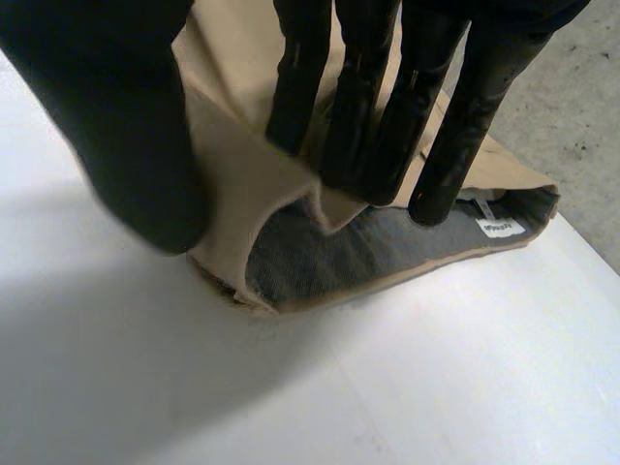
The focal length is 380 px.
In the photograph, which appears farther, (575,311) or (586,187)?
(586,187)

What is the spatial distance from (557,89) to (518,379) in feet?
1.45

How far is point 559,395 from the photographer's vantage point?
0.28 m

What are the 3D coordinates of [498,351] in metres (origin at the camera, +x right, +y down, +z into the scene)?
(0.143, 0.091, 0.282)

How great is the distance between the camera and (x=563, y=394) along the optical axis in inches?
11.22

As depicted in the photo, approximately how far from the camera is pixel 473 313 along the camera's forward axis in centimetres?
29.5

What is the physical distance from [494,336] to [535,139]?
38.7cm

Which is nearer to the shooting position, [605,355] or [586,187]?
[605,355]

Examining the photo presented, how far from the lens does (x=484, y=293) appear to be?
316 millimetres

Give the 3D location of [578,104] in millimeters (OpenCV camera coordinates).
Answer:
(370, -170, 513)

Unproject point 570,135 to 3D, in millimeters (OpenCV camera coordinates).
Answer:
(365, -131, 524)

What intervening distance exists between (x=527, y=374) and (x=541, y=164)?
38.1 cm

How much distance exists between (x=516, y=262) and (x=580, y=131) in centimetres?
28.0

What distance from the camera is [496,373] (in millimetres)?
267

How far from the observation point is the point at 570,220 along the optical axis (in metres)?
0.53

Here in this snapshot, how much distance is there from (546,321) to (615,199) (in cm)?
28.5

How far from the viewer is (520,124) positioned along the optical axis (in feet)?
1.84

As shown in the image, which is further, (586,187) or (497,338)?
(586,187)

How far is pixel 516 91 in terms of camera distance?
1.838 ft

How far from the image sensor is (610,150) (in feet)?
1.63
